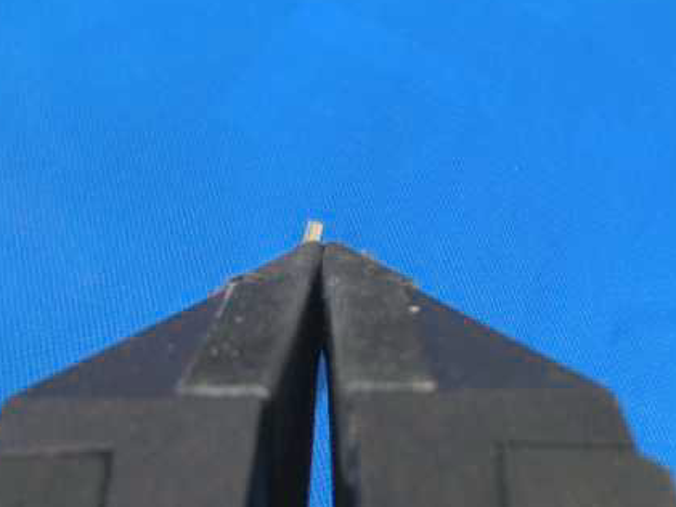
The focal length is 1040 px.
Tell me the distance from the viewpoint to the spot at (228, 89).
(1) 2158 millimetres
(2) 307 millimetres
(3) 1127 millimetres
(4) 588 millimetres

2

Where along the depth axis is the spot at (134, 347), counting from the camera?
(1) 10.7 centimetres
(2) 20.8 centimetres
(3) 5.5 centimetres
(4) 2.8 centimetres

1

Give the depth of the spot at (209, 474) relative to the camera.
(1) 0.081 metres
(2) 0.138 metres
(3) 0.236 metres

1

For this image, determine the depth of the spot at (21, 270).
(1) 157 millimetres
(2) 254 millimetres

2

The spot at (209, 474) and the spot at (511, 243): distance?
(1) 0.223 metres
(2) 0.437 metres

1

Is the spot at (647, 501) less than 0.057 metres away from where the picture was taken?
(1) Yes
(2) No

2

